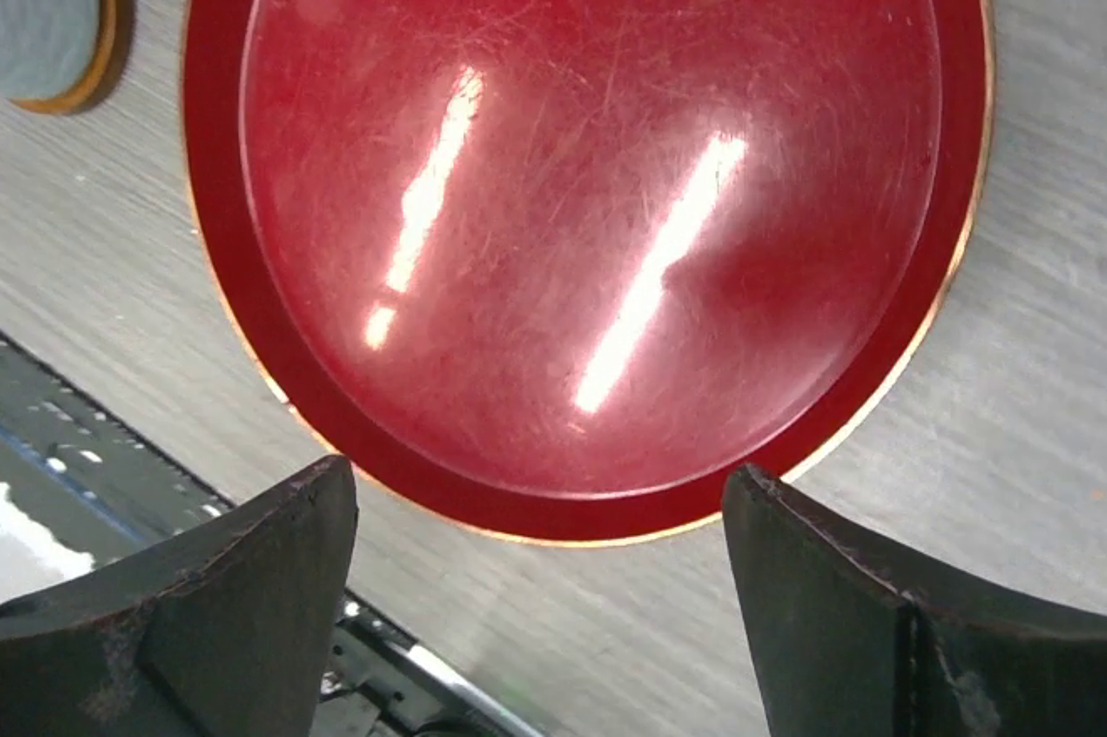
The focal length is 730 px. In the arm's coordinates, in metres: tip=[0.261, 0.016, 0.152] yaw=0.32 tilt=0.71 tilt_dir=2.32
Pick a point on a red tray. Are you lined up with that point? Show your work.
Red tray: pixel (590, 229)
Where the gripper would land if it went straight down: (666, 351)
Error right in the picture ≈ -0.031 m
Error up in the picture ≈ 0.046 m
Picture right, in the arm's axes = (cos(yaw), sin(yaw)) = (cos(0.32), sin(0.32)) = (0.949, 0.315)
Picture up, in the arm's axes = (-sin(yaw), cos(yaw)) = (-0.315, 0.949)
Move = error right × picture right + error up × picture up = -0.031 × (0.949, 0.315) + 0.046 × (-0.315, 0.949) = (-0.044, 0.034) m
Goal = tip + move = (0.261, 0.016) + (-0.044, 0.034) = (0.217, 0.050) m
Length of the move = √((-0.044)² + 0.034²) = 0.056 m
Lined up (within 0.02 m)? 0.056 ≥ 0.02, so no
